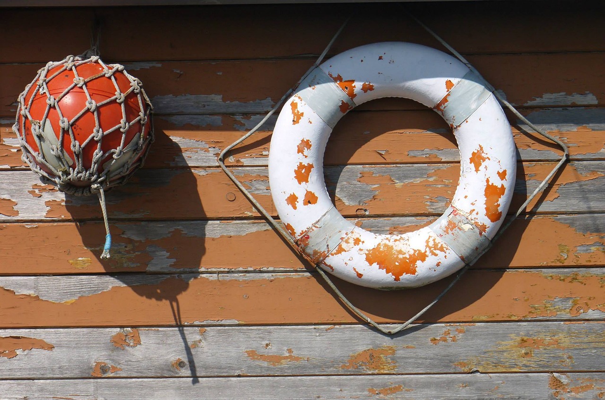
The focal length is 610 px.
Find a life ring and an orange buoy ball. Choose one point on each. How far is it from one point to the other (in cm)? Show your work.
Life ring: at (470, 191), depth: about 184.5 cm
Orange buoy ball: at (85, 126), depth: about 168.1 cm
Difference across the image: about 112.7 cm
Depth difference = 184.5 - 168.1 = 16.4 cm
Total distance = sqrt(difference across the image^2 + depth difference^2) = sqrt(112.7^2 + 16.4^2) = 113.9 cm
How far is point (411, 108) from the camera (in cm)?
192.6
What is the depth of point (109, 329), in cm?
194.5
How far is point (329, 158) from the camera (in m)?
1.93
